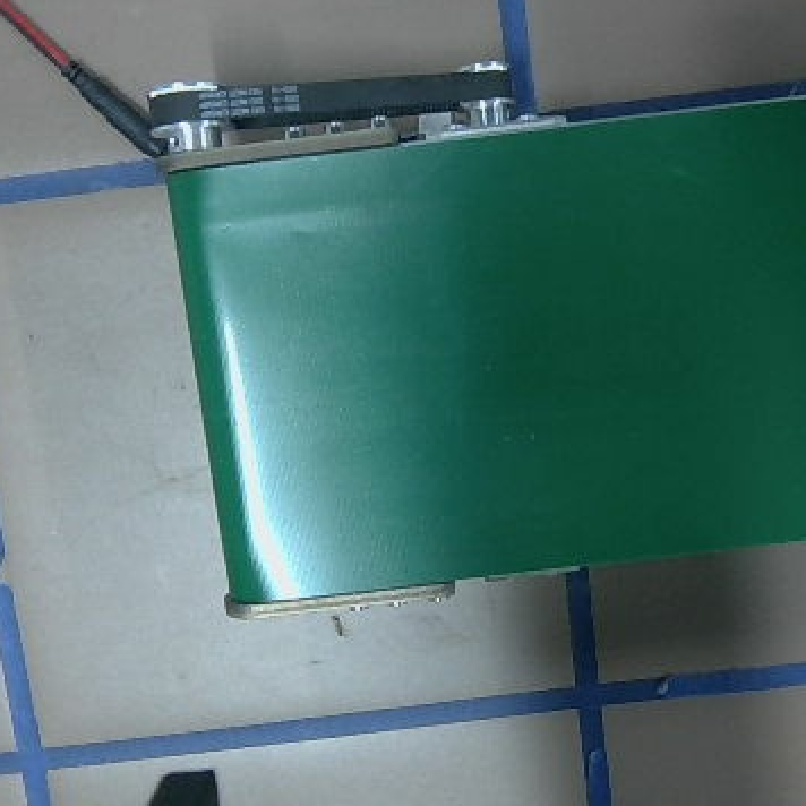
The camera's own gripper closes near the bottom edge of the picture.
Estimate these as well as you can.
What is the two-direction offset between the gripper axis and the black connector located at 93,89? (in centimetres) left by 15.2 centimetres and up by 15.3 centimetres
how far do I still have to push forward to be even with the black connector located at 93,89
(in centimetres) 26.2 centimetres
